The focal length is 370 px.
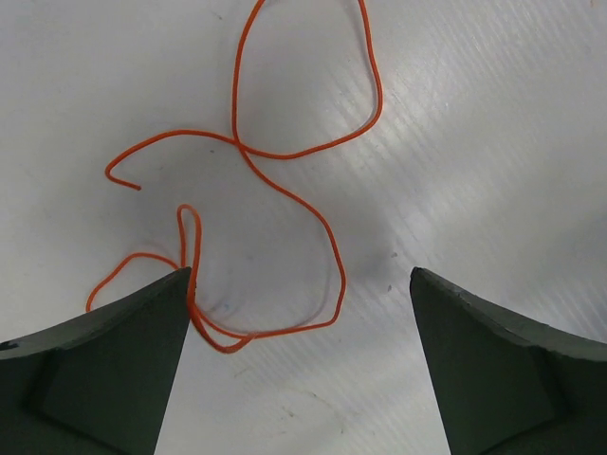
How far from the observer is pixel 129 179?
0.154 m

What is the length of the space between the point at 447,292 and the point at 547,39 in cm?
10.9

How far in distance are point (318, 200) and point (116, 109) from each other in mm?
89

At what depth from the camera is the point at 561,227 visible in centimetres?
15.8

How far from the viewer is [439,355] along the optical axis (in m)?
0.120

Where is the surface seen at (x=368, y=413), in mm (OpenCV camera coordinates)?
(34, 89, 184)

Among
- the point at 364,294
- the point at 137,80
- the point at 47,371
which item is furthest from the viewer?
the point at 364,294

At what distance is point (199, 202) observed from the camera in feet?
0.514

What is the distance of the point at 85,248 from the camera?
16.3 centimetres

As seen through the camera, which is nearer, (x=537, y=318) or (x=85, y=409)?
(x=85, y=409)

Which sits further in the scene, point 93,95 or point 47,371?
point 93,95

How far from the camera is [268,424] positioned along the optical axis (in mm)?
187

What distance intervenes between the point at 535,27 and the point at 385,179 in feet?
0.262

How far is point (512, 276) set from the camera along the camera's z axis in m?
0.164

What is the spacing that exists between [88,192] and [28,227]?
0.106 ft

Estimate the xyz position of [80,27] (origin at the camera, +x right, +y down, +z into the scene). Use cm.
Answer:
(-8.3, -7.9, 13.9)

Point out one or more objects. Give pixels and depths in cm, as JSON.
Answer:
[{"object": "table", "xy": [493, 142], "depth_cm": 14.9}]

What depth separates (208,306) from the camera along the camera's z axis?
16.9 cm
